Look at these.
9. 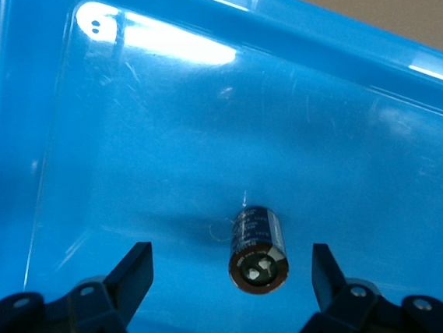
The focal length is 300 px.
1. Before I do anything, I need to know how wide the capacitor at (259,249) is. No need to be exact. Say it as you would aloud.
Three centimetres
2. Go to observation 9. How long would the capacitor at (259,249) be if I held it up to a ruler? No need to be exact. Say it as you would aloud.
Five centimetres
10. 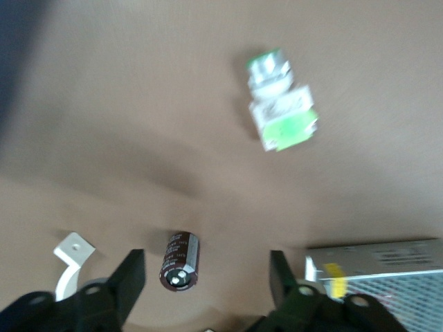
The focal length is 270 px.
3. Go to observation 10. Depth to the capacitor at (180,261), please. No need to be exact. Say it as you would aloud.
Twenty centimetres
